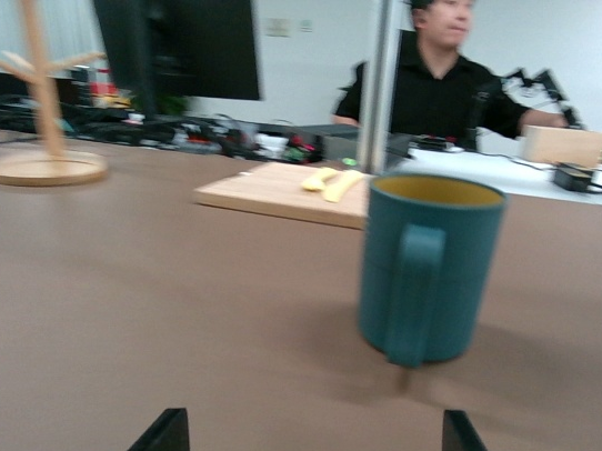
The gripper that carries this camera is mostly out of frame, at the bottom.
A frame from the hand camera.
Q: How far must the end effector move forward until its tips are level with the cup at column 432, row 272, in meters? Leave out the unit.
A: 0.048
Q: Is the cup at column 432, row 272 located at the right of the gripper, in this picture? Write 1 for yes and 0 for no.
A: 1
